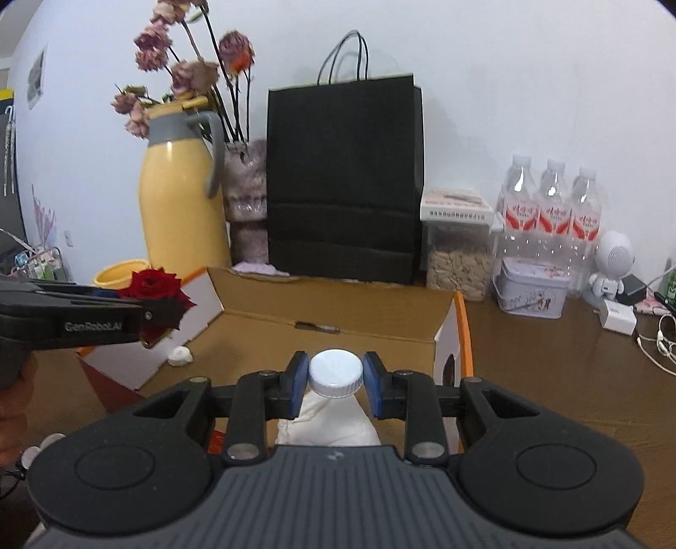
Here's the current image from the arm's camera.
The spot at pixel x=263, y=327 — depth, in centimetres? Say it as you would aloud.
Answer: Forty centimetres.
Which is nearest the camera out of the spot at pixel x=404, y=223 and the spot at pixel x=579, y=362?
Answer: The spot at pixel x=579, y=362.
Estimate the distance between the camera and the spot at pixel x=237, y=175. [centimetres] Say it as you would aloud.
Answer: Fifty-one centimetres.
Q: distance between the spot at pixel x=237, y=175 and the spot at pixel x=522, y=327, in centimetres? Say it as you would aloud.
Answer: Fifty-one centimetres.
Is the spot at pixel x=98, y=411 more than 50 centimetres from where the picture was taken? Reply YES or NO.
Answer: NO.
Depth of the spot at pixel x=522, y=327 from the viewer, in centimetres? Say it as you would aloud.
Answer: Thirty-eight centimetres.
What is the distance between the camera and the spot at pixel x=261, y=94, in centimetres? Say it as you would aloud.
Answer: Fifty-five centimetres.
